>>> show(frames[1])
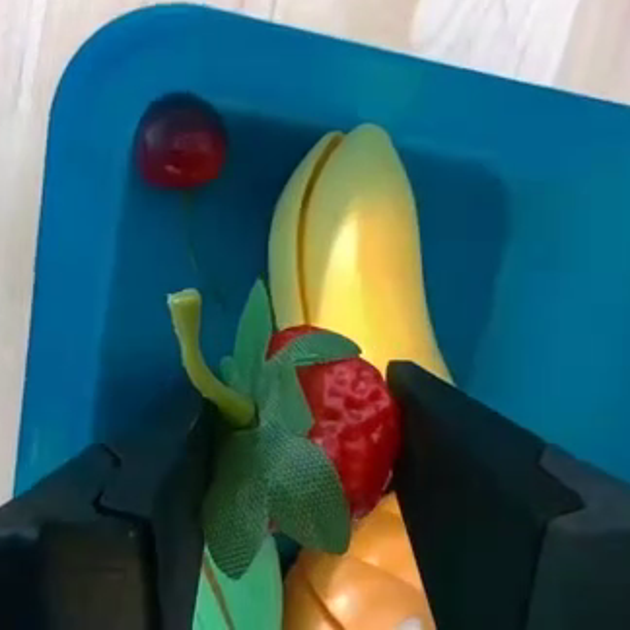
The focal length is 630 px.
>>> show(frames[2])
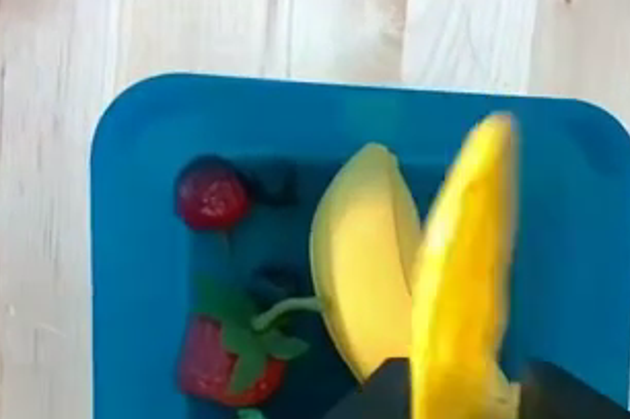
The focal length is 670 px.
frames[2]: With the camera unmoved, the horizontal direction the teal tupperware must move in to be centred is left.
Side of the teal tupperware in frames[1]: right.
